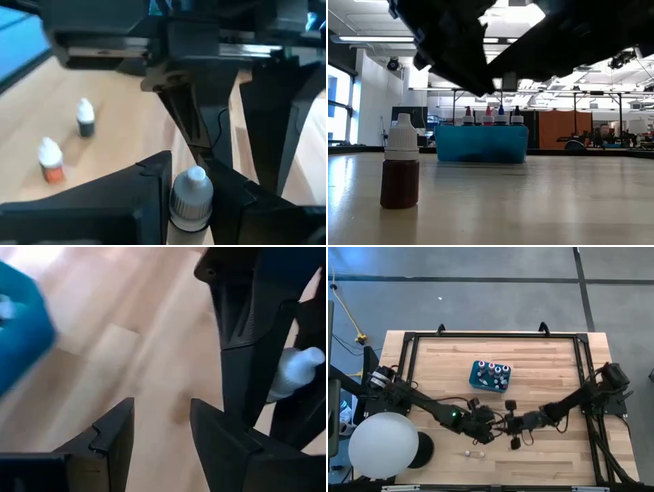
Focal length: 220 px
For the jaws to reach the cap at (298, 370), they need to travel 0.056 m to the right, 0.023 m up and 0.006 m back.
